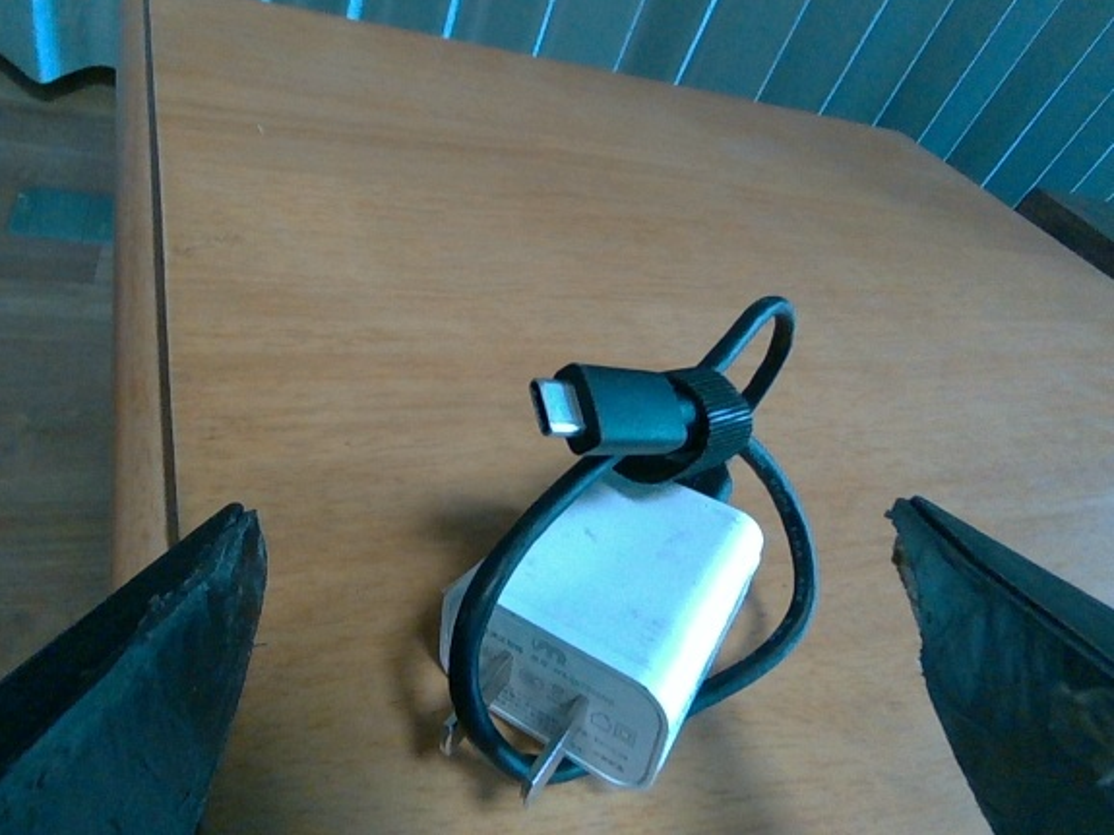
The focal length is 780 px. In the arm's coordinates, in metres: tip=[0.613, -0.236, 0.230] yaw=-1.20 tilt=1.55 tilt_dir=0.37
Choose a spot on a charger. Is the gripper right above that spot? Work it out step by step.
Charger: pixel (609, 632)
Going straight down, the gripper lands at: (480, 721)
Gap right in the image: about 0.015 m
Gap up in the image: about 0.006 m
Image right, in the arm's axes = (cos(yaw), sin(yaw)) = (cos(-1.20), sin(-1.20)) = (0.362, -0.932)
Image up, in the arm's axes = (-sin(yaw), cos(yaw)) = (0.932, 0.362)
Move = gap right * image right + gap up * image up = 0.015 * (0.362, -0.932) + 0.006 * (0.932, 0.362) = (0.011, -0.012) m
Target = tip + move = (0.613, -0.236) + (0.011, -0.012) = (0.624, -0.248) m
Length of the move = sqrt(0.011^2 + (-0.012)^2) = 0.016 m
Lined up (within 0.02 m)? 0.016 < 0.02, so yes
